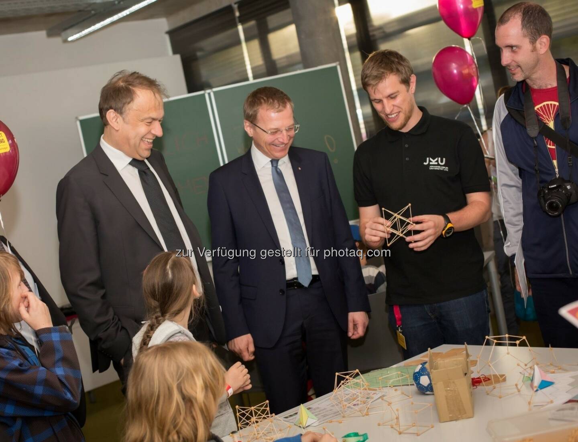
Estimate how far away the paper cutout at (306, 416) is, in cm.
194.4
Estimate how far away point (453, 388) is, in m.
1.77
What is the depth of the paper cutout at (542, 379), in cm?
182.5
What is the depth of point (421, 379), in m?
1.99
